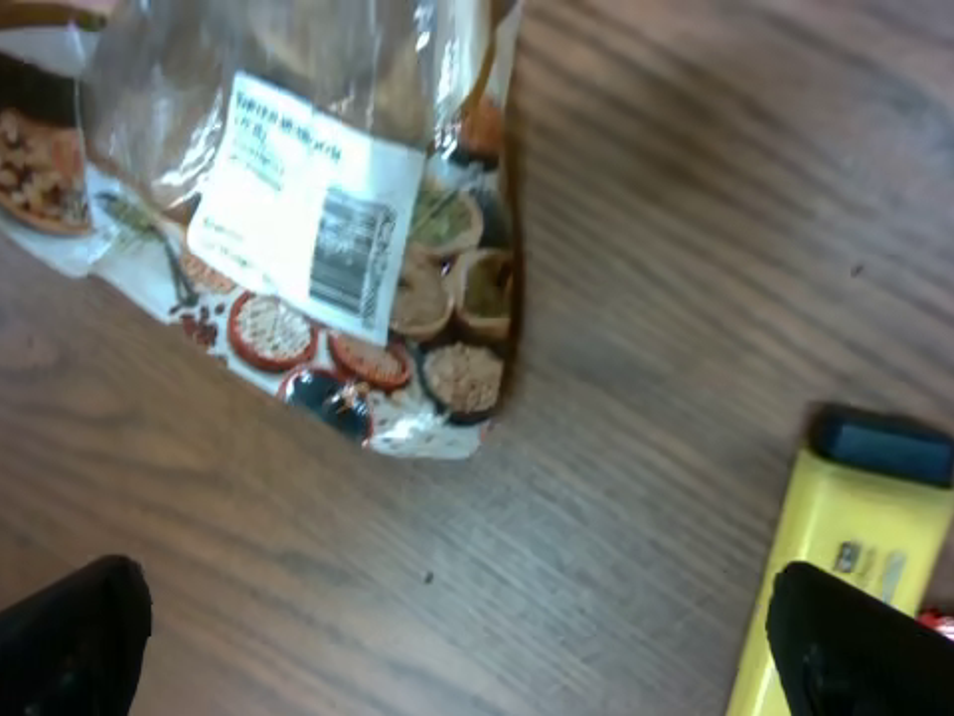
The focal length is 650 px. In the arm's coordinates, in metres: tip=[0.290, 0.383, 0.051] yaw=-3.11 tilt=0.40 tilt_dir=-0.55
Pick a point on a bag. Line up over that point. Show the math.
Bag: at (233, 152)
Where the gripper would land: (547, 457)
Offset right in the image: about -0.060 m
Offset up in the image: about 0.067 m
Image right, in the arm's axes = (cos(yaw), sin(yaw)) = (cos(-3.11), sin(-3.11)) = (-1.000, -0.032)
Image up, in the arm's axes = (-sin(yaw), cos(yaw)) = (0.032, -1.000)
Move = offset right * image right + offset up * image up = -0.060 * (-1.000, -0.032) + 0.067 * (0.032, -1.000) = (0.062, -0.065) m
New position = tip + move = (0.290, 0.383) + (0.062, -0.065) = (0.352, 0.318) m
Length of the move = sqrt(0.062^2 + (-0.065)^2) = 0.090 m
Lined up to begin with (within 0.02 m)? 0.090 >= 0.02, so no
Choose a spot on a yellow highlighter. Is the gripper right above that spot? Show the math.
Yellow highlighter: at (873, 496)
Where the gripper would land: (547, 457)
Offset right in the image: about 0.061 m
Offset up in the image: about 0.007 m (measured parallel to the ground, though from here the point appears below the landing spot)
Image right, in the arm's axes = (cos(yaw), sin(yaw)) = (cos(-3.11), sin(-3.11)) = (-1.000, -0.032)
Image up, in the arm's axes = (-sin(yaw), cos(yaw)) = (0.032, -1.000)
Move = offset right * image right + offset up * image up = 0.061 * (-1.000, -0.032) + 0.007 * (0.032, -1.000) = (-0.061, -0.009) m
New position = tip + move = (0.290, 0.383) + (-0.061, -0.009) = (0.229, 0.374) m
Length of the move = sqrt((-0.061)^2 + (-0.009)^2) = 0.062 m
Lined up (within 0.02 m)? 0.062 >= 0.02, so no
